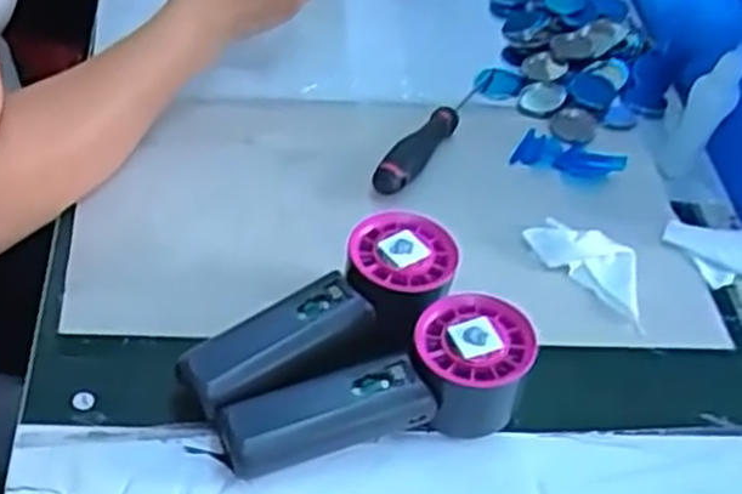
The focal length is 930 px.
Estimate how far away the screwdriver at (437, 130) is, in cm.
61.8
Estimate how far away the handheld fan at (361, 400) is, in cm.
45.8
